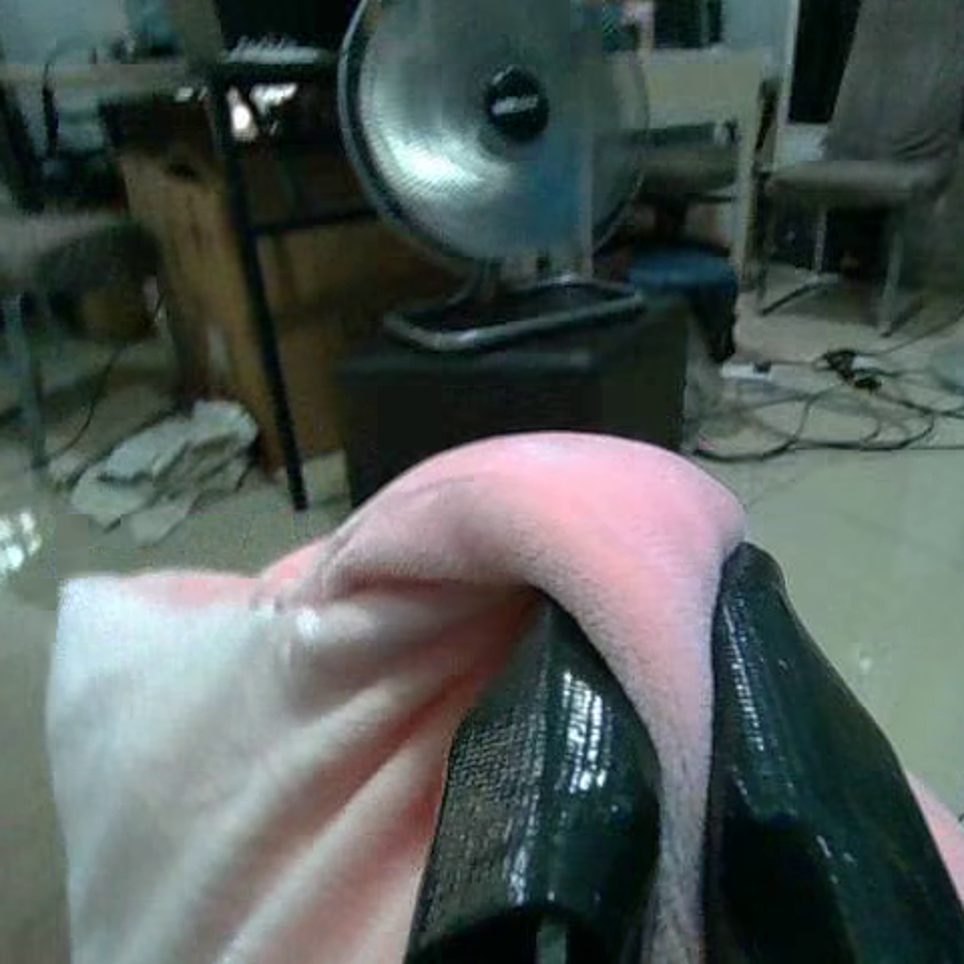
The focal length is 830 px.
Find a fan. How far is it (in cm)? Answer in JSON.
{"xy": [493, 115], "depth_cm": 107.9}
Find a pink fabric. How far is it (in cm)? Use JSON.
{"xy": [252, 732], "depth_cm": 11.5}
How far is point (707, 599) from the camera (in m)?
0.071
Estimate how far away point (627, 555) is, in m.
0.070
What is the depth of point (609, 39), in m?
1.158
